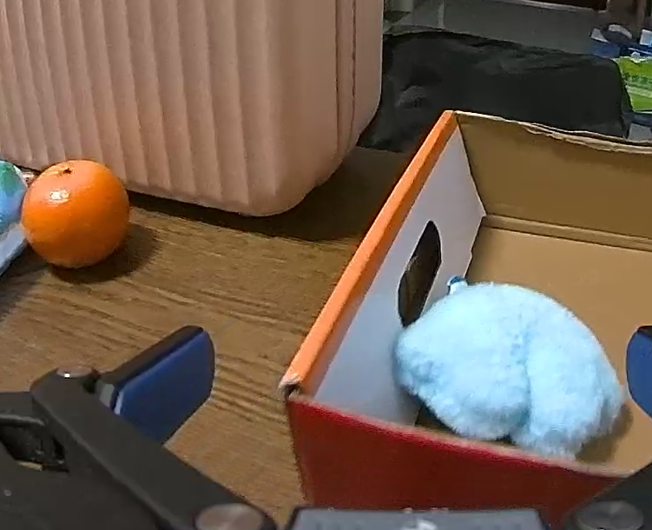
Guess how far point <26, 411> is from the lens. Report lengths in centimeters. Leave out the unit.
9.6
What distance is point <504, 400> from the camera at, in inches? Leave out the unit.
8.6
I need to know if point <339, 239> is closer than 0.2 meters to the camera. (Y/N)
N
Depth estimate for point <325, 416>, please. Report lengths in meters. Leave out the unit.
0.177
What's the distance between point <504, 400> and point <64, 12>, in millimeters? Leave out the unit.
321
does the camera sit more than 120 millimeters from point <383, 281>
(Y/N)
Y
